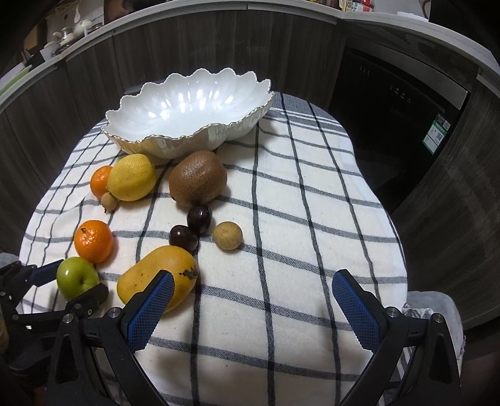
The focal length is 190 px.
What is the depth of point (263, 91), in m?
0.277
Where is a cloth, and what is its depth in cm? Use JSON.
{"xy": [261, 332], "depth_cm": 13.7}
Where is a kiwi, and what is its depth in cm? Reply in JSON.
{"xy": [198, 179], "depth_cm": 17.6}
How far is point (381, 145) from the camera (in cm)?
44.2
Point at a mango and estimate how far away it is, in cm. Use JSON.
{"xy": [172, 258], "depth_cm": 13.2}
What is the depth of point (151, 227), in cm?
18.7
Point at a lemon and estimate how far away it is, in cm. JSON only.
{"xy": [131, 179], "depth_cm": 17.4}
